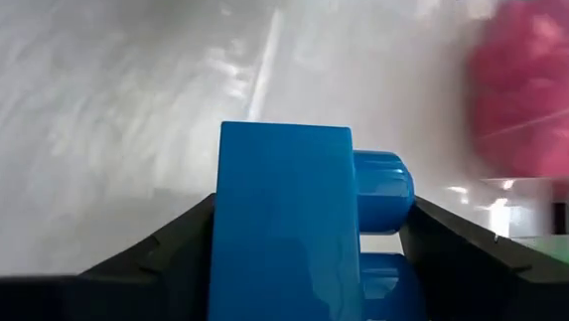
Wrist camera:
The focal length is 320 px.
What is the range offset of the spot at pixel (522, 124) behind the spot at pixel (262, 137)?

About 182 mm

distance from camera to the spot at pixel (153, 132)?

About 180 mm

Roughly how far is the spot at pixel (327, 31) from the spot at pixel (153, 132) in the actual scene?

About 150 mm

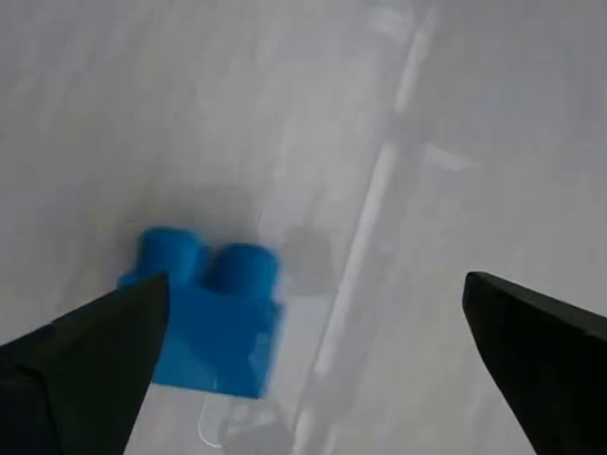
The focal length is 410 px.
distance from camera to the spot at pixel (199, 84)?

About 188 mm

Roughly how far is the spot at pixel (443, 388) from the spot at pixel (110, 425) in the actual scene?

About 183 mm

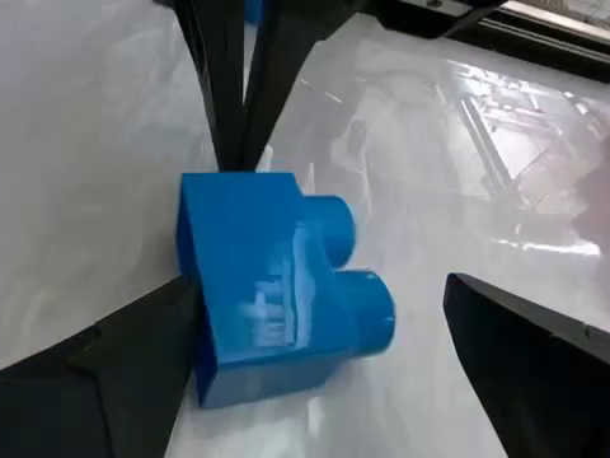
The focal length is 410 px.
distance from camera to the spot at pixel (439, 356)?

About 152 mm

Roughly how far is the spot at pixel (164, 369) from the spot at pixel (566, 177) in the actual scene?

About 267 mm

